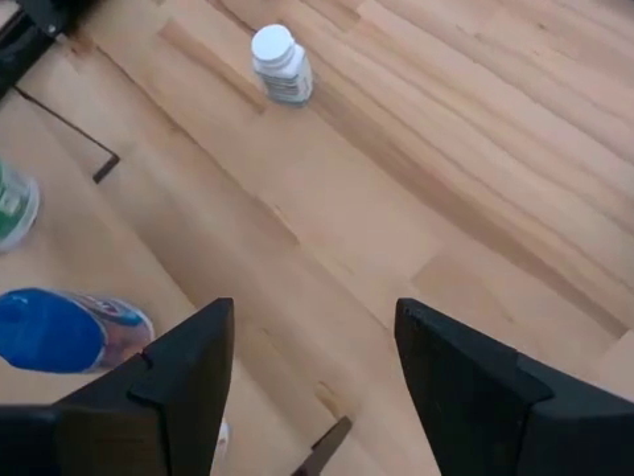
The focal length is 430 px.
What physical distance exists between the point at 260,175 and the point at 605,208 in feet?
1.069

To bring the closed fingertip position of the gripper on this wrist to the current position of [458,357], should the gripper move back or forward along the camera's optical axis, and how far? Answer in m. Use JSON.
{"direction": "back", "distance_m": 0.030}

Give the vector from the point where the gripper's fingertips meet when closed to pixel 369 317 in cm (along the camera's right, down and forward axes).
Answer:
(4.8, 5.7, 30.3)

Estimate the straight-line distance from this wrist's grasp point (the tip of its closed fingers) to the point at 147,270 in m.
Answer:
0.230

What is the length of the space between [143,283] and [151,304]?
1.7 centimetres

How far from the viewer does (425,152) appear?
0.439m

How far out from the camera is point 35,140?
352mm

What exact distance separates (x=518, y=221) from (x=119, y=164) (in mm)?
445

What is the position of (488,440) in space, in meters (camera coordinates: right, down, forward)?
(0.028, 0.033, 0.071)

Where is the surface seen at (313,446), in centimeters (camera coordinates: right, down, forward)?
(-0.4, 19.1, 39.3)

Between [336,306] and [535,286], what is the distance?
17.7 centimetres

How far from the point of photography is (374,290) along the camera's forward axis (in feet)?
1.371

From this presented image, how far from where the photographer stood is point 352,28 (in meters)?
0.490

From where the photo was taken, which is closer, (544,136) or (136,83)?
(544,136)

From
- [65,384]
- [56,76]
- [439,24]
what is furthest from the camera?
[56,76]

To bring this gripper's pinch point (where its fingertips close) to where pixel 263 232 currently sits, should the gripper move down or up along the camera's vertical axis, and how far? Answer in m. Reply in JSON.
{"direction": "up", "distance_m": 0.025}

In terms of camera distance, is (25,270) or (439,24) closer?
(25,270)

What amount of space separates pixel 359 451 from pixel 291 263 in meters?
0.185

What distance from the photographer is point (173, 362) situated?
68 millimetres

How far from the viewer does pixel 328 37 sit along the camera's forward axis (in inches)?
19.41

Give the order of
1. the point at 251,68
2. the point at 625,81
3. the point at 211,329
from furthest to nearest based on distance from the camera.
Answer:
1. the point at 251,68
2. the point at 625,81
3. the point at 211,329

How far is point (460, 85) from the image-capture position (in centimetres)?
44.9

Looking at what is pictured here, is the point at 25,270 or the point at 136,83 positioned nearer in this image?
the point at 25,270

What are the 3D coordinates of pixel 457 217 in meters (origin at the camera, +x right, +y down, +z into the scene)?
(0.132, -0.019, 0.419)

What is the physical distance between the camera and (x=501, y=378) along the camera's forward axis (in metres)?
0.068

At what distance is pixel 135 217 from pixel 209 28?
25.6 cm

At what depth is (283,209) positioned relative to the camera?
45.4cm
